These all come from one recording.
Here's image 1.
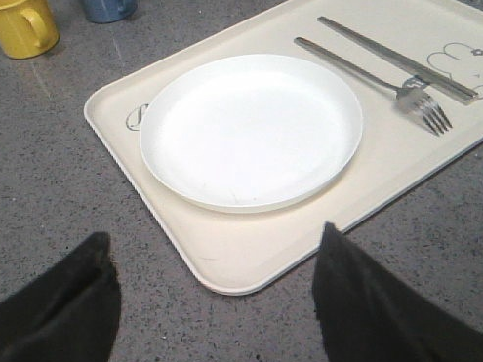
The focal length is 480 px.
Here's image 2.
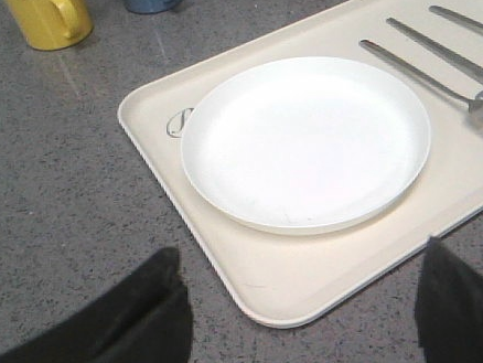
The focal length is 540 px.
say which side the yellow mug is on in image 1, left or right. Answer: Left.
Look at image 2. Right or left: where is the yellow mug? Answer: Left.
